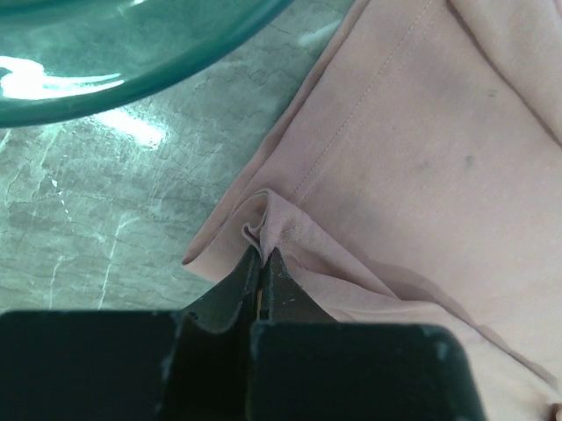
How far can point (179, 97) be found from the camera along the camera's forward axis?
135mm

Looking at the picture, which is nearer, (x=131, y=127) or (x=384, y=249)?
(x=131, y=127)

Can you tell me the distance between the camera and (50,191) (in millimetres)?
144

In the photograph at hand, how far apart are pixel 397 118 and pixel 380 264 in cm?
8.0

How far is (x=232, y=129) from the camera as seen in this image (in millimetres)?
144

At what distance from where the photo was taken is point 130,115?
0.442ft

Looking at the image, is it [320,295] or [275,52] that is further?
[320,295]

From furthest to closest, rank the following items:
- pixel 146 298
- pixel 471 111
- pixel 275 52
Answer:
1. pixel 146 298
2. pixel 471 111
3. pixel 275 52

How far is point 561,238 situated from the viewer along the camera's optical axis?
0.661 ft

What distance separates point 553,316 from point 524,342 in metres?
0.028

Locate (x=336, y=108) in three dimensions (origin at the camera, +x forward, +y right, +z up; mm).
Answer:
(146, 24, 44)

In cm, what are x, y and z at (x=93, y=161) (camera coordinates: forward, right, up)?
(14.1, -7.7, 2.1)

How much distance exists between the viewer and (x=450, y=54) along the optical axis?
14.1cm

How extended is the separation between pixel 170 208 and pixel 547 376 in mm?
319

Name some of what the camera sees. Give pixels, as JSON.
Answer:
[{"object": "teal see-through plastic tub", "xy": [132, 53]}]

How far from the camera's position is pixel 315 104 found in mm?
143

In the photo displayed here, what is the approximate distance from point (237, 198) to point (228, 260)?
31 mm

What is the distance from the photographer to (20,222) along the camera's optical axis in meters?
0.148
